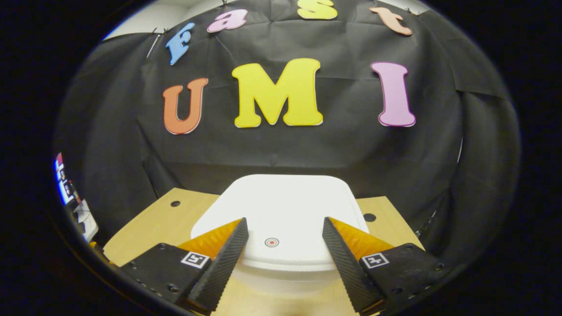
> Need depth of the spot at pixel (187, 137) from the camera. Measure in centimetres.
~64.3 cm
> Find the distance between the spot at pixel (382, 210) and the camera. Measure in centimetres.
~50.6 cm
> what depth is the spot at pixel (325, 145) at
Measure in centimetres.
~55.4 cm
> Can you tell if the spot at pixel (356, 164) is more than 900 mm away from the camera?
nope
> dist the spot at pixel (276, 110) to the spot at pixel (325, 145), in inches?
~9.1 in
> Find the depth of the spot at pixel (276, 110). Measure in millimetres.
~552 mm
